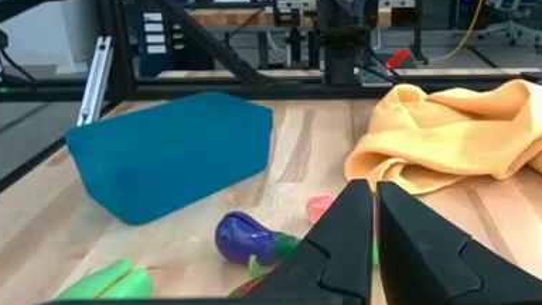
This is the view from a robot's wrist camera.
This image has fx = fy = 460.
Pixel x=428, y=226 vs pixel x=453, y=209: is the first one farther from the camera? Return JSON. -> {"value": false}
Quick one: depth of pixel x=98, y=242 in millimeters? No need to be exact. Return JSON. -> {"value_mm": 429}
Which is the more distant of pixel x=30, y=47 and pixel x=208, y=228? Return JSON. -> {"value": "pixel x=30, y=47"}
